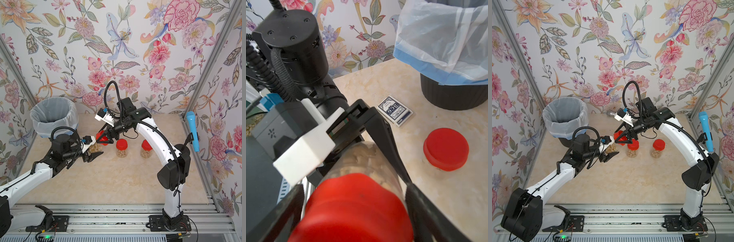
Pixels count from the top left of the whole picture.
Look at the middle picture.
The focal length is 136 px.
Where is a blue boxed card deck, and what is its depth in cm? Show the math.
Location: (395, 110)
Edge pixels: (384, 100), (405, 120)
Size in the image = √((405 - 384)² + (120 - 100)²) = 29 px
True size ≈ 10.3 cm
Distance from the camera = focal length · true size / size in the image = 136 · 10.3 / 29 = 48.3 cm
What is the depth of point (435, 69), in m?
0.280
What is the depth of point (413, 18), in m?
0.244
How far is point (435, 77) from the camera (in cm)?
29.0
